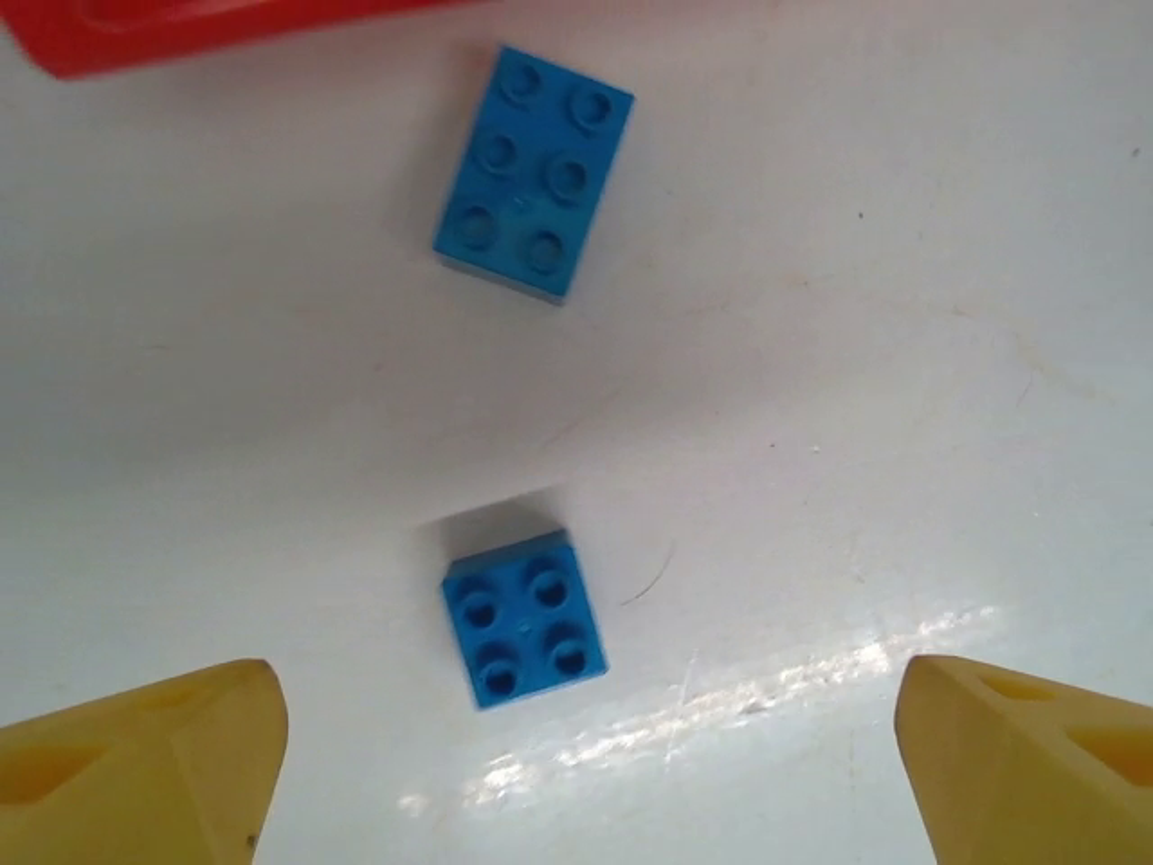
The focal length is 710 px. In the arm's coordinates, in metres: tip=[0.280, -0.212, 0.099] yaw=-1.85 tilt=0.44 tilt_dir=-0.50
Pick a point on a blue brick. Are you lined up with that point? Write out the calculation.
Blue brick: pixel (550, 125)
Where the gripper would land: (558, 580)
Error right in the image ≈ -0.001 m
Error up in the image ≈ 0.101 m
Image right, in the arm's axes = (cos(yaw), sin(yaw)) = (cos(-1.85), sin(-1.85)) = (-0.276, -0.961)
Image up, in the arm's axes = (-sin(yaw), cos(yaw)) = (0.961, -0.276)
Move = error right × image right + error up × image up = -0.001 × (-0.276, -0.961) + 0.101 × (0.961, -0.276) = (0.097, -0.027) m
Target = tip + move = (0.280, -0.212) + (0.097, -0.027) = (0.377, -0.239) m
Distance to move = √(0.097² + (-0.027)²) = 0.101 m
Lined up (within 0.02 m)? 0.101 ≥ 0.02, so no
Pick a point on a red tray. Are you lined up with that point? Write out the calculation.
Red tray: pixel (78, 36)
Where the gripper would land: (558, 580)
Error right in the image ≈ -0.088 m
Error up in the image ≈ 0.109 m
Image right, in the arm's axes = (cos(yaw), sin(yaw)) = (cos(-1.85), sin(-1.85)) = (-0.276, -0.961)
Image up, in the arm's axes = (-sin(yaw), cos(yaw)) = (0.961, -0.276)
Move = error right × image right + error up × image up = -0.088 × (-0.276, -0.961) + 0.109 × (0.961, -0.276) = (0.129, 0.054) m
Target = tip + move = (0.280, -0.212) + (0.129, 0.054) = (0.409, -0.158) m
Distance to move = √(0.129² + 0.054²) = 0.140 m
Lined up (within 0.02 m)? 0.140 ≥ 0.02, so no
